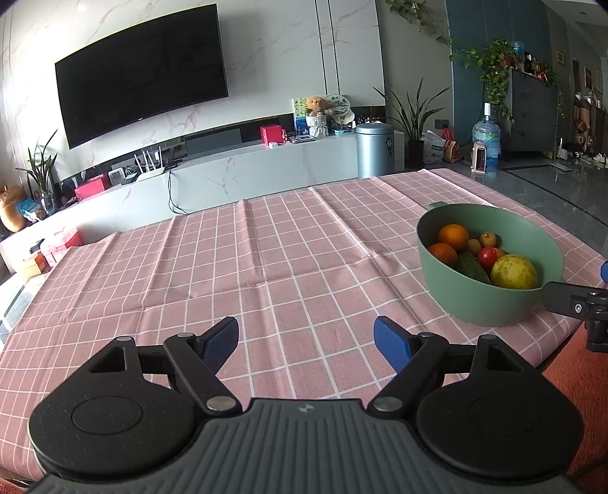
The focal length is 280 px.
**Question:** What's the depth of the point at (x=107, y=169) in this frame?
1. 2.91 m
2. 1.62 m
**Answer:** 2

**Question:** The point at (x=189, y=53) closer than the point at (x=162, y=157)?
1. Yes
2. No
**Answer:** 1

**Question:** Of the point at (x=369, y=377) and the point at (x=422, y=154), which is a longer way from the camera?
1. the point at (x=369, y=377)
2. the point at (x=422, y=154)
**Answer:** 2

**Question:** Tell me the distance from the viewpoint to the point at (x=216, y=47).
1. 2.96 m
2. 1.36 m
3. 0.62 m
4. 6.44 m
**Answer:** 2

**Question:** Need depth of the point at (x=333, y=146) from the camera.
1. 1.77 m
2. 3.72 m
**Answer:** 1

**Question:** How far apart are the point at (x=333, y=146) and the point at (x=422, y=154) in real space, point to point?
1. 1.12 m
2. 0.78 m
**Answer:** 2

